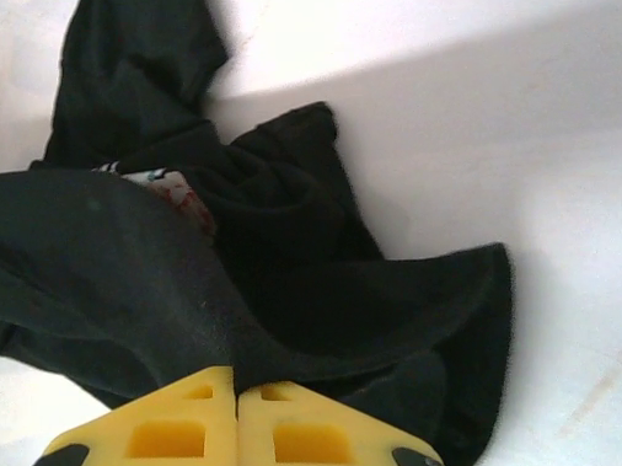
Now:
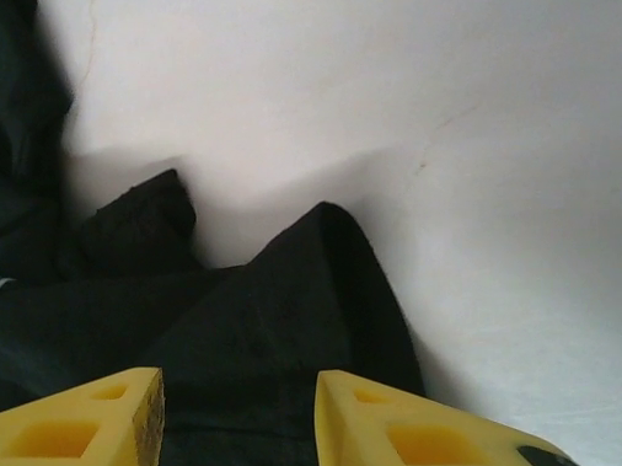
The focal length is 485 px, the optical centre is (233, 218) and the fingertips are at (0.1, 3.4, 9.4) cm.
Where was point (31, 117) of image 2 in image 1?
[208, 58]
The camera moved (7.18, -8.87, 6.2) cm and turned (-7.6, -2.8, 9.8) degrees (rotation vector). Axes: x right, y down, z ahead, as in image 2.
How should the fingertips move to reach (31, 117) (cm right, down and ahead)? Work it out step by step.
In image 1: (208, 58)
Lens distortion: small
With the camera's turn undone = (208, 58) rotated by (7.6, 2.8, -9.8) degrees = (197, -11)
Shift in x = 197 - 31 = 166 px
Pixels from centre = 197 - 233 = -36 px
Depth = (focal length · move right - pixels from centre · move ahead) / shift = (485 · 7.18 - (-36) · 6.2) / 166 = (3482.3 - (-223.2)) / 166 = 3705.5 / 166 = 22.3 cm
Right of the camera = (x - centre x) · depth / focal length = (31 - 233) · 22.3 / 485 = -9.3 cm
Down from the camera = (y - centre y) · depth / focal length = (117 - 218) · 22.3 / 485 = -4.6 cm
From the fingertips = (right, down, depth) - fingertips = (-9.3, -4.6, 22.3) - (0.1, 3.4, 9.4) = (-9.4, -8.0, 12.9) cm
Would closing now pinch that exact spot? no
